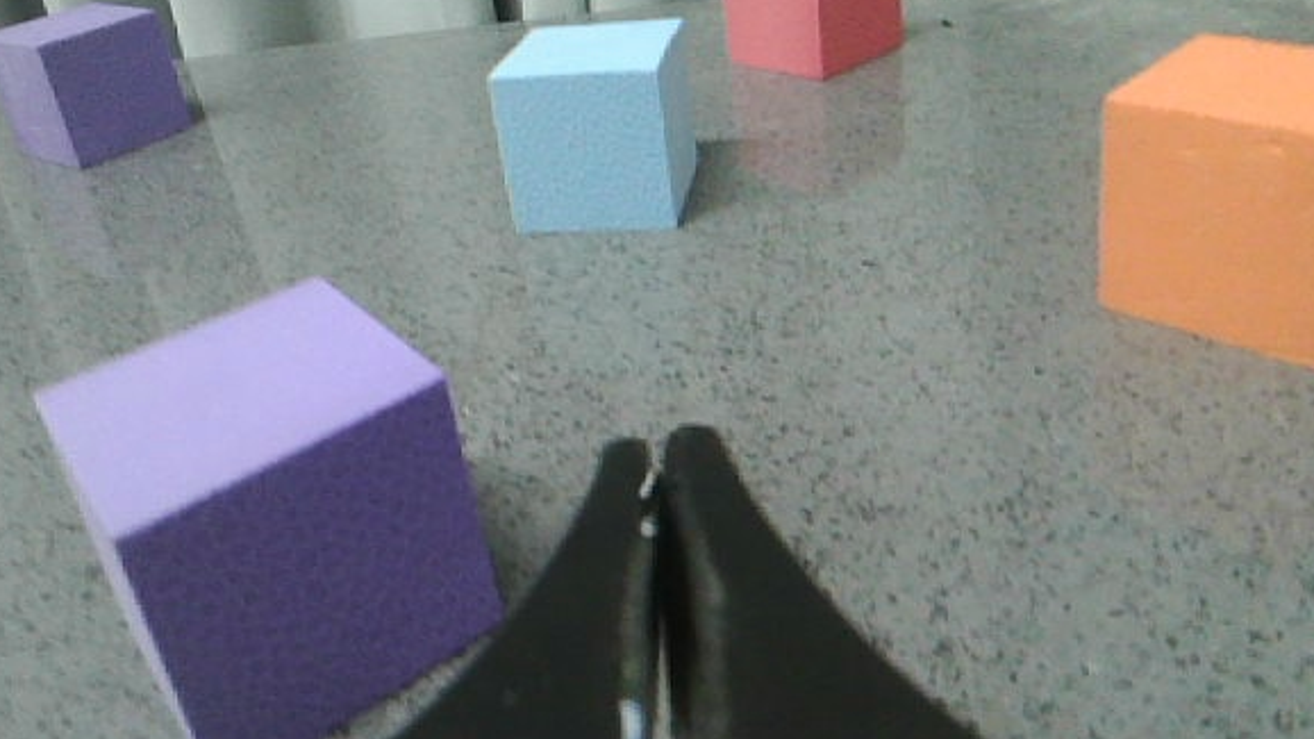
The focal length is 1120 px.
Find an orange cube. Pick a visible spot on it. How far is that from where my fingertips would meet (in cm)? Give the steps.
Where the fingertips would meet: at (681, 520), depth ≈ 11.7 cm
Orange cube: at (1251, 192), depth ≈ 27.1 cm
Forward = object depth - fingertip depth = 27.1 - 11.7 = 15.4 cm
Right of the fingertips ≈ 14.1 cm
Down from the fingertips ≈ -3.7 cm
Straight-line distance = √(forward² + right² + down²) = √(15.4² + 14.1² + (-3.7)²) = 21.2 cm
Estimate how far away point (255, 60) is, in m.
0.672
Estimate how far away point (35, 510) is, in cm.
28.9
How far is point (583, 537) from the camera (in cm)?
9.1
